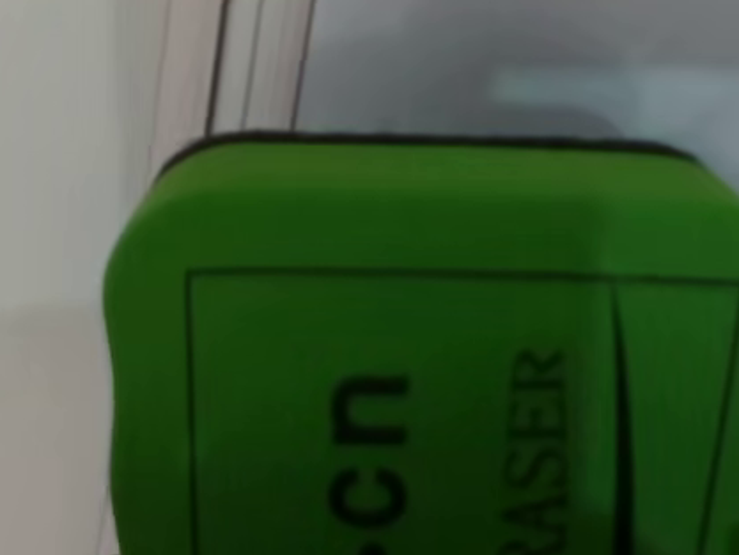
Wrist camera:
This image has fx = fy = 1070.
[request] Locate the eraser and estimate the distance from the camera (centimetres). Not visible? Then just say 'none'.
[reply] <454, 424>, 8.7cm
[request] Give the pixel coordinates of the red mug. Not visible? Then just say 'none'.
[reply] none
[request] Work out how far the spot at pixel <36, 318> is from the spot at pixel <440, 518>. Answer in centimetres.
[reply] about 10.0cm
